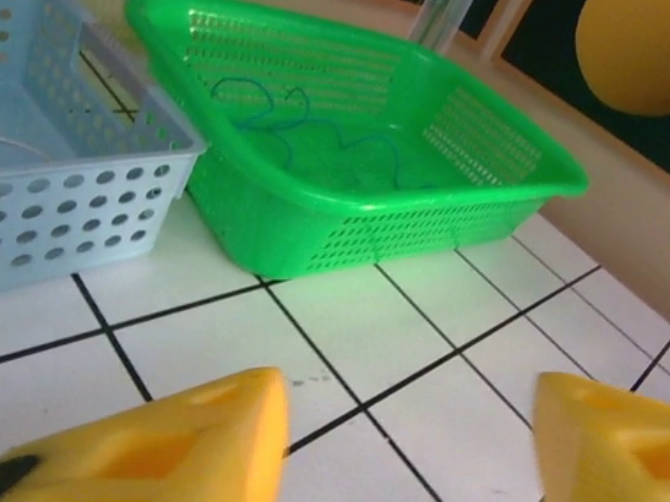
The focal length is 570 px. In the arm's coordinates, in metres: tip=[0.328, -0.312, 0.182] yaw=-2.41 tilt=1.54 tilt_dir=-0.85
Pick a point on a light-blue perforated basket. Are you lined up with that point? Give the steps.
Light-blue perforated basket: pixel (58, 180)
Spot straight below the gripper: below the image
Gap right in the image ≈ -0.120 m
Gap up in the image ≈ 0.156 m
Image right, in the arm's axes = (cos(yaw), sin(yaw)) = (cos(-2.41), sin(-2.41)) = (-0.744, -0.668)
Image up, in the arm's axes = (-sin(yaw), cos(yaw)) = (0.668, -0.744)
Move = gap right * image right + gap up * image up = -0.120 * (-0.744, -0.668) + 0.156 * (0.668, -0.744) = (0.193, -0.036) m
Goal = tip + move = (0.328, -0.312) + (0.193, -0.036) = (0.521, -0.348) m
Length of the move = sqrt(0.193^2 + (-0.036)^2) = 0.196 m
Lined up (within 0.02 m)? 0.196 >= 0.02, so no
